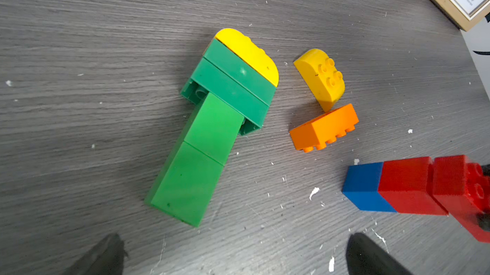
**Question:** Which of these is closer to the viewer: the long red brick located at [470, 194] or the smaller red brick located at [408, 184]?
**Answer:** The long red brick is nearer the lens.

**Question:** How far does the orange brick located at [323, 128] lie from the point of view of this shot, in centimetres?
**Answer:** 20.4 centimetres or so.

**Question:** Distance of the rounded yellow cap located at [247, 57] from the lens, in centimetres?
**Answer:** The rounded yellow cap located at [247, 57] sits about 18.4 centimetres away.

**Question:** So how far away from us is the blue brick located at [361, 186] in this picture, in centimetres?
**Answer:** Maybe 22.5 centimetres.

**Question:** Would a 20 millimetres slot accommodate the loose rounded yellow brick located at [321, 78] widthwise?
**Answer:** No

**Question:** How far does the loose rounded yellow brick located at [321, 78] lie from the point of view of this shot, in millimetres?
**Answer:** It's roughly 240 millimetres from the lens.

